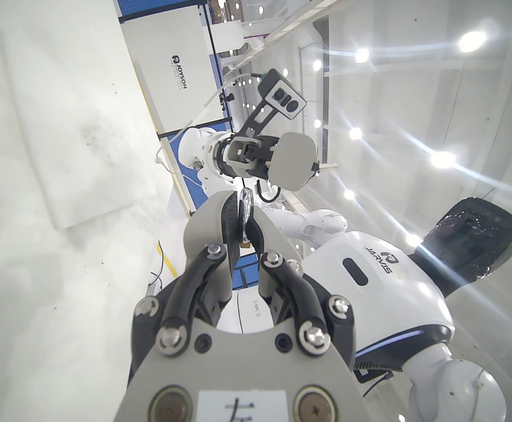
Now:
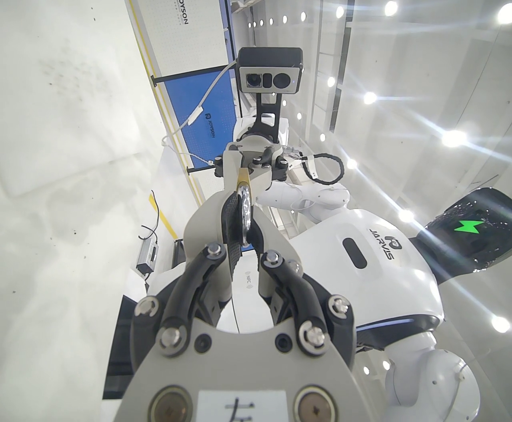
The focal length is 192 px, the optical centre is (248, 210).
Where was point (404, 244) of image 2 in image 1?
[401, 259]
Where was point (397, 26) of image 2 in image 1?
[370, 69]
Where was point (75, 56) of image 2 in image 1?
[104, 123]
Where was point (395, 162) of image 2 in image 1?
[391, 187]
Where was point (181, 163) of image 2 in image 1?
[184, 207]
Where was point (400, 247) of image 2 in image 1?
[396, 261]
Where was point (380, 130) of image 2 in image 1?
[370, 160]
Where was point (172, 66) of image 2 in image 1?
[174, 123]
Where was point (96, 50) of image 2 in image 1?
[118, 117]
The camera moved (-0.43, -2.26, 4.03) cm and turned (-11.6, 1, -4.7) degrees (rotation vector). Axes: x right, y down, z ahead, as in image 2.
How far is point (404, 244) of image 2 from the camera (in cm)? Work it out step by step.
Match in image 1: (401, 259)
Lens distortion: too large to triangulate
Depth ≈ 37.7 cm
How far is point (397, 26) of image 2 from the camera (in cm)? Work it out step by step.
Match in image 1: (370, 69)
Lens distortion: too large to triangulate
Depth ≈ 277.8 cm
